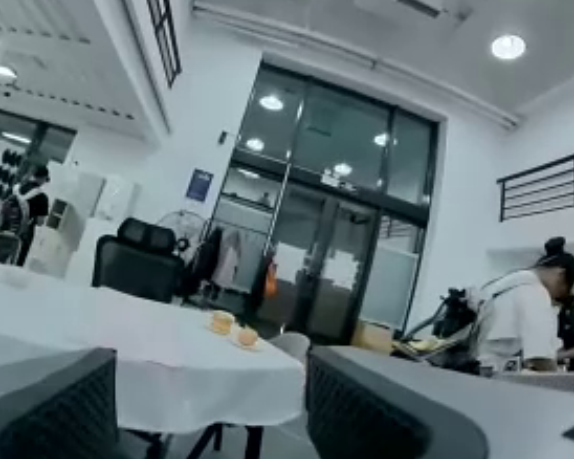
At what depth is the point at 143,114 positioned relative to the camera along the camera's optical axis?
3.34 metres

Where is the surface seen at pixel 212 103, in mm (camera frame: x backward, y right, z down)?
(-4628, -1130, -1994)

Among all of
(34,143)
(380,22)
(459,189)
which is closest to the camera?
(34,143)

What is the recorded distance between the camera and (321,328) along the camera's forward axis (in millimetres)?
4994

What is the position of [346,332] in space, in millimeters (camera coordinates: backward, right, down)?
(-5105, 978, 1640)

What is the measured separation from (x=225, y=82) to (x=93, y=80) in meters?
2.18

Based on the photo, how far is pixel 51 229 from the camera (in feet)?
10.97

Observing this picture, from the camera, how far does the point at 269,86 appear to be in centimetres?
518.7

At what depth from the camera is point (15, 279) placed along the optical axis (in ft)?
2.54

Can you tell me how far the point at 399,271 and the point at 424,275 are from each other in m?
0.42

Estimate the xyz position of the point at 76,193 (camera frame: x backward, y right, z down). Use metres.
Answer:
(-3.544, -2.760, -0.429)

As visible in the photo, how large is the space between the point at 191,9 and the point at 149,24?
2680 millimetres

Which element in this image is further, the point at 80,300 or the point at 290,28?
the point at 290,28

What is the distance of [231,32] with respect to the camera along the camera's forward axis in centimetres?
477.3

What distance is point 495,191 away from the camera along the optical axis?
5.74 metres

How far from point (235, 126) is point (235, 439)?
164.16 inches

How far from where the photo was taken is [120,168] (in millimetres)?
4126

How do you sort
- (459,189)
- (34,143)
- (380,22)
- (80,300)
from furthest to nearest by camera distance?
(459,189) → (380,22) → (34,143) → (80,300)

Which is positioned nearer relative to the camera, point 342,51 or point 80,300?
point 80,300

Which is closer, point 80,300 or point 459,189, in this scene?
point 80,300

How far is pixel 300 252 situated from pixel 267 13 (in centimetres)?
400.5

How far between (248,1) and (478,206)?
17.889 ft

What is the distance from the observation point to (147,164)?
4262 mm
